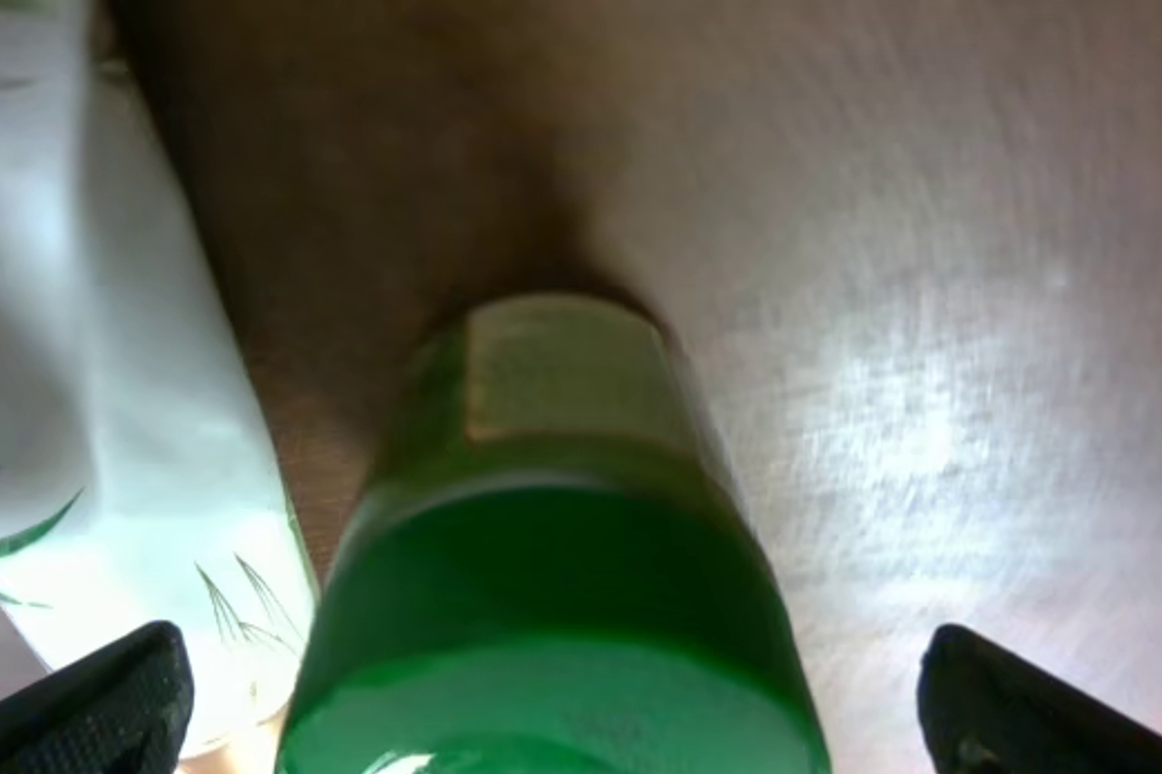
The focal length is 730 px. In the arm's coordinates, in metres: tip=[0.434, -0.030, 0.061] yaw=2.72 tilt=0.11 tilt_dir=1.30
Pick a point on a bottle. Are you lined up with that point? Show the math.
Bottle: at (549, 659)
Spot straight below the gripper: (542, 400)
Offset right in the image ≈ 0.001 m
Offset up in the image ≈ 0.020 m (measured in the arm's xy plane; from this camera angle, the point appears below the landing spot)
Image right, in the arm's axes = (cos(yaw), sin(yaw)) = (cos(2.72), sin(2.72)) = (-0.912, 0.409)
Image up, in the arm's axes = (-sin(yaw), cos(yaw)) = (-0.409, -0.912)
Move = offset right * image right + offset up * image up = 0.001 * (-0.912, 0.409) + 0.020 * (-0.409, -0.912) = (-0.009, -0.018) m
Goal = tip + move = (0.434, -0.030) + (-0.009, -0.018) = (0.425, -0.048) m
Length of the move = sqrt((-0.009)^2 + (-0.018)^2) = 0.02012 m
Lined up (within 0.02 m)? 0.02012 >= 0.02, so no
